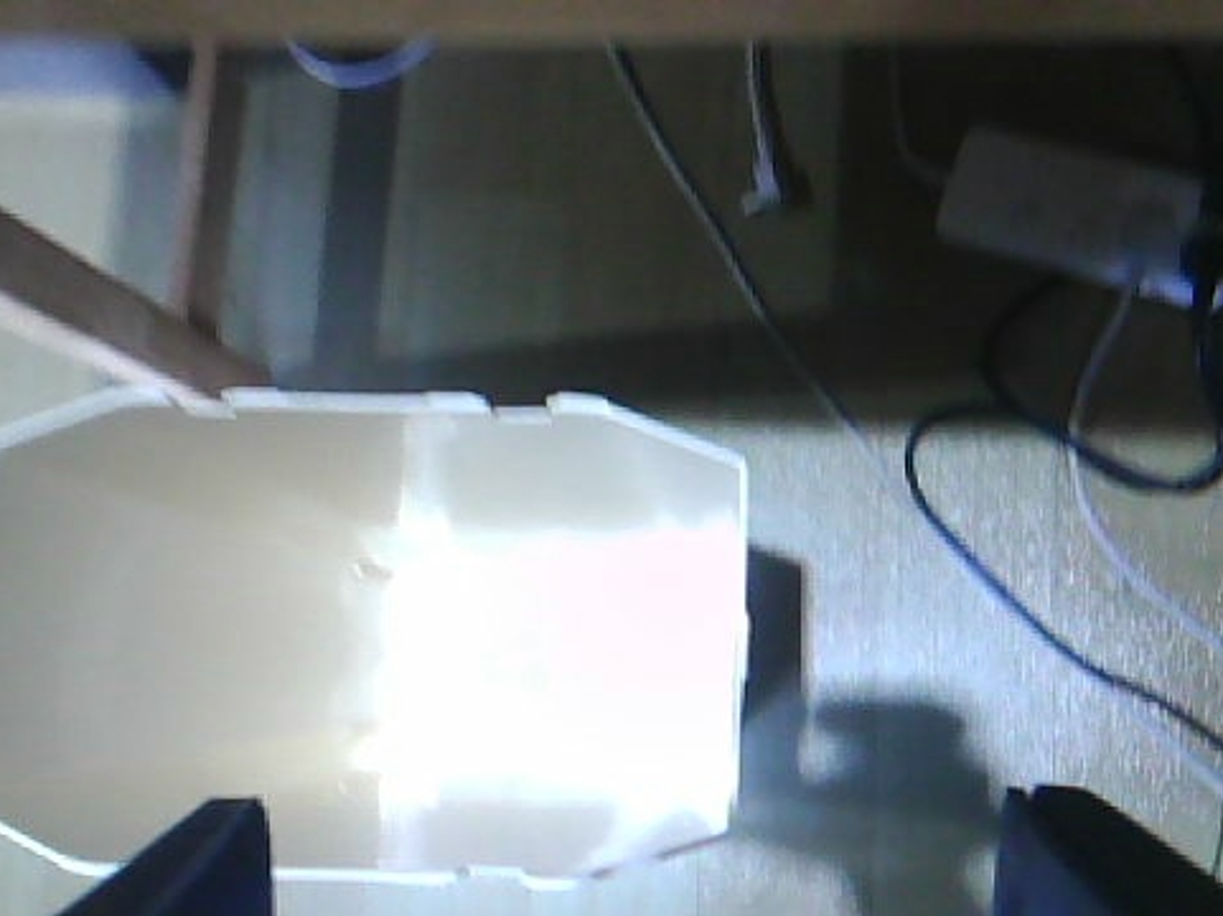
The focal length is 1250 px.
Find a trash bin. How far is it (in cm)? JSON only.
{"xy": [436, 624], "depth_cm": 82.2}
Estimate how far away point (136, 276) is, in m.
1.01
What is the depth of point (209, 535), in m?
0.61
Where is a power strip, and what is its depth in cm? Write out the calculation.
Pixel: (1097, 217)
Endpoints: (950, 176), (1186, 241)
Apparent size = sqrt((1186 - 950)^2 + (241 - 176)^2) = 245 px
Real size ≈ 17.9 cm
Distance = focal length * real size / apparent size = 1250 * 17.9 / 245 = 91.3 cm
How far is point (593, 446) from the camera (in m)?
0.53
